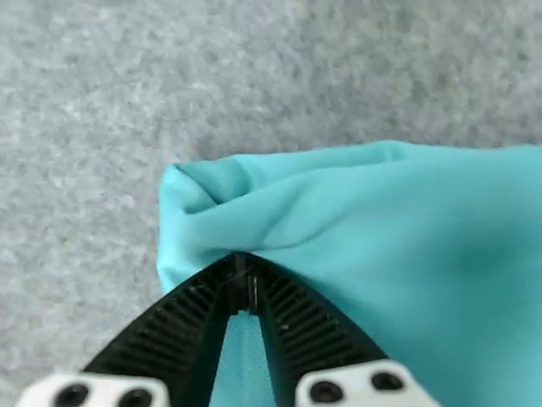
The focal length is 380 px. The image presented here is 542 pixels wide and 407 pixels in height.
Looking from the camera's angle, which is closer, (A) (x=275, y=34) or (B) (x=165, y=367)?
(B) (x=165, y=367)

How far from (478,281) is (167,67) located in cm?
12.4

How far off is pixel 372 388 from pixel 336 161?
0.228 feet

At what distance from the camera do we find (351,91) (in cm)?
12.2

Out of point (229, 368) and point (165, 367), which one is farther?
point (229, 368)

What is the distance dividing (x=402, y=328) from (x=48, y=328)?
124mm

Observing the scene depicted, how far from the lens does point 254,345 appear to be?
13.4 centimetres

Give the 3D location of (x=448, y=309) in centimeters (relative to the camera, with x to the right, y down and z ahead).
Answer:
(6.5, 3.8, 13.4)

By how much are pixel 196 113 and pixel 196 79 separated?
0.033 feet

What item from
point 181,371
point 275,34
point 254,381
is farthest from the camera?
point 254,381

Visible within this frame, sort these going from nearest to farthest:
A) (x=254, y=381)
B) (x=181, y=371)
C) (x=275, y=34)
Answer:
(x=181, y=371) < (x=275, y=34) < (x=254, y=381)

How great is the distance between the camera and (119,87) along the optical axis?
0.118 m

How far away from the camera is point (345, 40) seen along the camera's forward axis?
0.119 meters

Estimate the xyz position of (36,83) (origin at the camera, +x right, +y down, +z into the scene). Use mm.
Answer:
(-68, -35, 117)

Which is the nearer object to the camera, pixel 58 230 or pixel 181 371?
pixel 181 371

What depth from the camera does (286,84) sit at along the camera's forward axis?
4.73 inches

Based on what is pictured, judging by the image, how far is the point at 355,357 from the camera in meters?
0.084

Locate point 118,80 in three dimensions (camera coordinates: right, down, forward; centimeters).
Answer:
(-4.3, -3.6, 11.7)

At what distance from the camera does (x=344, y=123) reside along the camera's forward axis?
4.89 inches

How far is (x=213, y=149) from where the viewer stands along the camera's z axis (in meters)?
0.123

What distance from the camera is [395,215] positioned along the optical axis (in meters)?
0.126

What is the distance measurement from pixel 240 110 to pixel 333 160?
0.110 feet

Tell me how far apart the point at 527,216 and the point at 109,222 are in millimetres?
136
